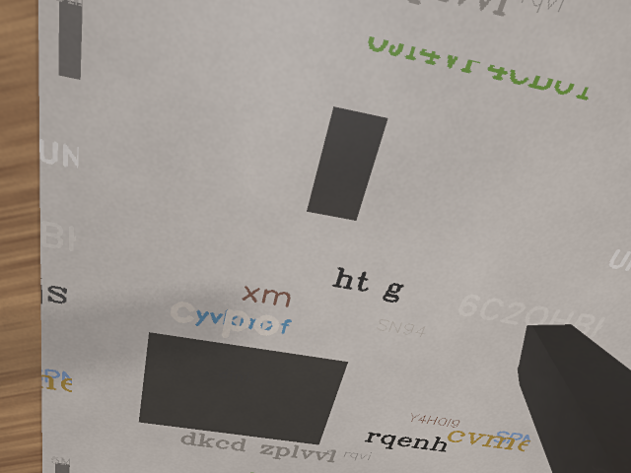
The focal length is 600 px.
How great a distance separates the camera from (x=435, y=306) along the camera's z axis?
4.87 inches

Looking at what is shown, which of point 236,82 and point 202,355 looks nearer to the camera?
point 236,82

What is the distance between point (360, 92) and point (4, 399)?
0.104 meters

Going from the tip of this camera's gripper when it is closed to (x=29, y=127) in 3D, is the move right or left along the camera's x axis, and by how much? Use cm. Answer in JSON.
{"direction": "left", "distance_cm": 3.0}

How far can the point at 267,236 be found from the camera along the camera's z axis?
11.3cm

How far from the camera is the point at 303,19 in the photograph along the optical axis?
0.093 m

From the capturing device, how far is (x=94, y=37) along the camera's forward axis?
0.093m

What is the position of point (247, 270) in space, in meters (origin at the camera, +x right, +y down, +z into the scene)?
(-0.013, 0.007, 0.117)

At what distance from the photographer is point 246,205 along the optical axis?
11.0 cm

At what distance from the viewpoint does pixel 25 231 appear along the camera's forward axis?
11.1cm

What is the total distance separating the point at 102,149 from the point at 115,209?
12 mm

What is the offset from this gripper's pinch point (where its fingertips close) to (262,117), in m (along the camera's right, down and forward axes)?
(0.009, -0.040, 0.000)

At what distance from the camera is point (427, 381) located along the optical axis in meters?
0.135

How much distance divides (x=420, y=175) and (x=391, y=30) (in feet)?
0.087

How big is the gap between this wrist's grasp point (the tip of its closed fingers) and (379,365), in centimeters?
4.6

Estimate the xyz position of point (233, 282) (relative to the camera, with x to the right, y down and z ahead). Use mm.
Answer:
(-16, 9, 119)

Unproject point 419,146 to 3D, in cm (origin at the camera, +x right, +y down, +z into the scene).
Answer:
(1.8, -1.6, 10.5)

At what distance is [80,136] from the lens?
101 millimetres

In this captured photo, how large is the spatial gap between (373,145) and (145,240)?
46 millimetres

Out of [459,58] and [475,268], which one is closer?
[459,58]

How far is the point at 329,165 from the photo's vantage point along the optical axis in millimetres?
106

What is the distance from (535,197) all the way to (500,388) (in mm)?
50

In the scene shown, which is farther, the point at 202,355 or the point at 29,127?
the point at 202,355

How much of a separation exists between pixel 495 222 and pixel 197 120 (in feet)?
0.191
